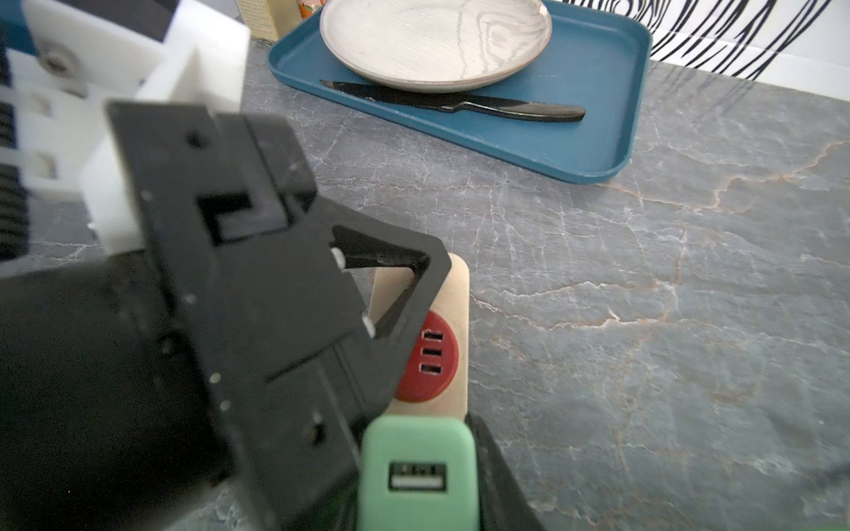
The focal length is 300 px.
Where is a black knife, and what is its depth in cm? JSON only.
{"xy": [459, 105], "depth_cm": 23.6}
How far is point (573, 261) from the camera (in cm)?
17.9
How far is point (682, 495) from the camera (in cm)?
12.5
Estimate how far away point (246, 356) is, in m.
0.040
